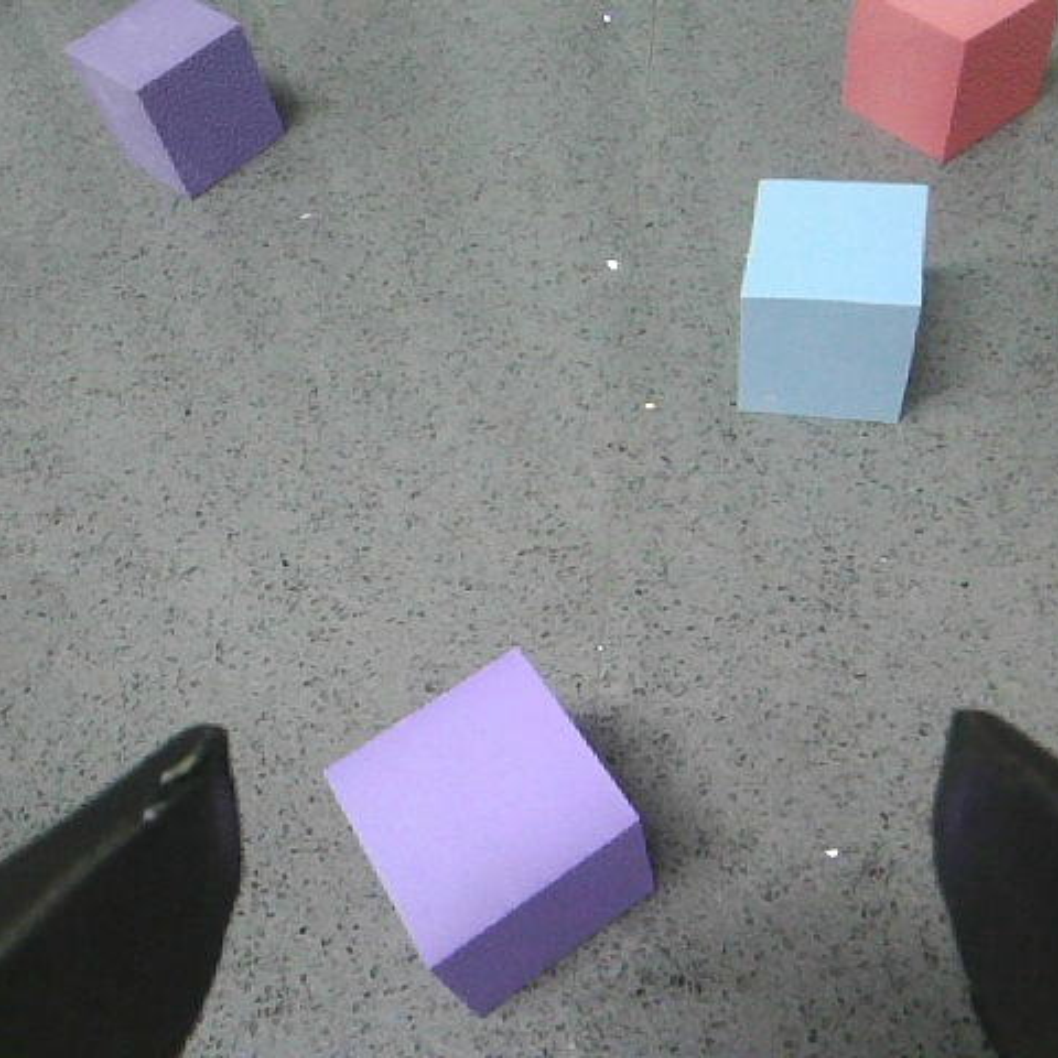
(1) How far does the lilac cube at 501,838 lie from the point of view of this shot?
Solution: Around 0.271 m.
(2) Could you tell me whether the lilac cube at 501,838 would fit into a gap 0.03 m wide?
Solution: No.
